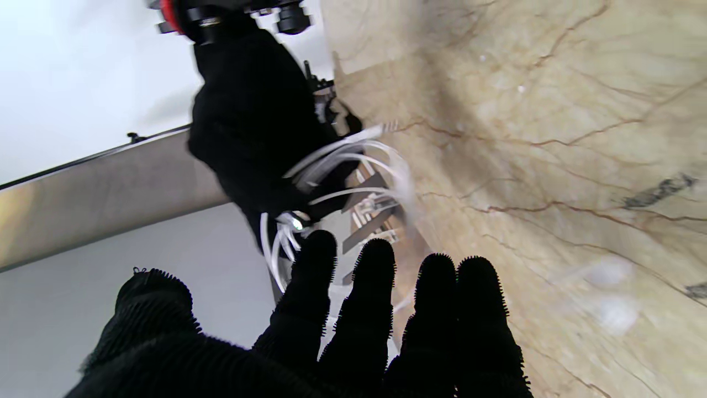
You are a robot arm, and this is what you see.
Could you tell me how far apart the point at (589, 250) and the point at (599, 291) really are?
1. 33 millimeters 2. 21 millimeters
1.
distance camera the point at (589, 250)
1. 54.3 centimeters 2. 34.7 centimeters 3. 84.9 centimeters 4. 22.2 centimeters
4.
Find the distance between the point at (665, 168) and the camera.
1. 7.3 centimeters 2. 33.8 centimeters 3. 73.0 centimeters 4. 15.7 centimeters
4.
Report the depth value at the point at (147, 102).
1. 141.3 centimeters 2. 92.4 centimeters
1.
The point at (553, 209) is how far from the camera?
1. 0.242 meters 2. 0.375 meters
1.
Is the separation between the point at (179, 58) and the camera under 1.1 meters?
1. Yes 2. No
2.
